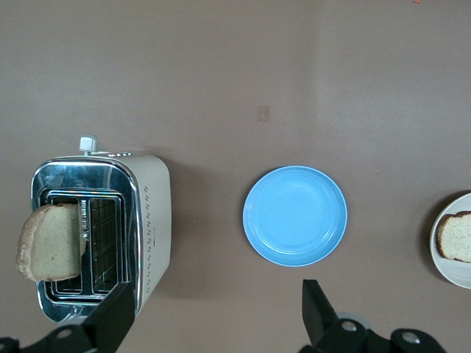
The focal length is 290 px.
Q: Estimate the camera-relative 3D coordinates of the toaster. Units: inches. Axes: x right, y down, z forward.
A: (-6.2, 0.6, 15.0)
